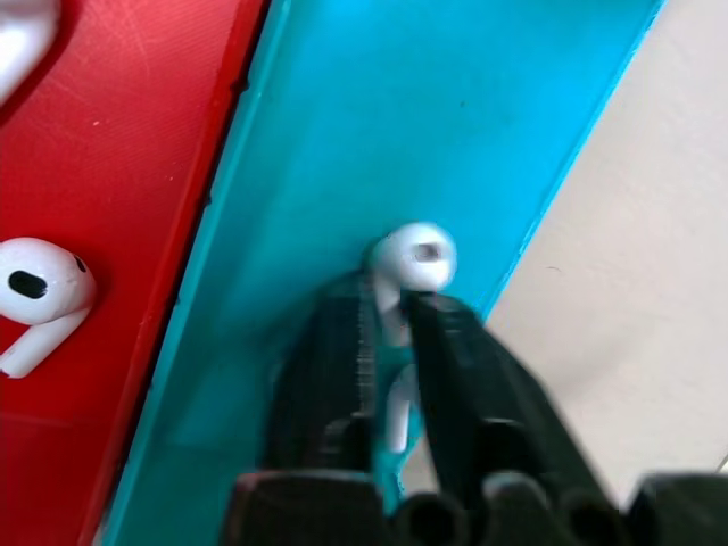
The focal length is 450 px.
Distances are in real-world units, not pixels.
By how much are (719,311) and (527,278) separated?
7.3 centimetres

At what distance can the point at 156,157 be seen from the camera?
80 millimetres

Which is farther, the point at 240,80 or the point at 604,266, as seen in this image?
the point at 604,266

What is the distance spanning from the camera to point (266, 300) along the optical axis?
0.093 m

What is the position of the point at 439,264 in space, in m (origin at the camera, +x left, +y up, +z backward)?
(-0.017, 0.002, -0.094)

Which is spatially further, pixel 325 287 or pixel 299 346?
pixel 325 287

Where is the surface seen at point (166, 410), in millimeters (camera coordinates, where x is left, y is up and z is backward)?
(39, -28, -91)

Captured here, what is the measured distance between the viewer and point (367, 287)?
0.093 metres

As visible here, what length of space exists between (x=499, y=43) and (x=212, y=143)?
2.36 inches

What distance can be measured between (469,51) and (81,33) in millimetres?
69

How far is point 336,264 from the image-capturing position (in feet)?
0.317

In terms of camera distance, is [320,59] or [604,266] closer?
[320,59]

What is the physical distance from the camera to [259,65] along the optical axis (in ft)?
0.256

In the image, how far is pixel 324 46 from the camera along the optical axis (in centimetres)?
8.0

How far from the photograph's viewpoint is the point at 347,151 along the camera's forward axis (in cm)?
8.7

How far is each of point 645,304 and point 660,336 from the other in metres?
0.015

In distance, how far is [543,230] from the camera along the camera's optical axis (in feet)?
0.378

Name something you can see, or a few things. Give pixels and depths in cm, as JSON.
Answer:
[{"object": "earbud", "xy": [412, 259], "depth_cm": 9.3}]
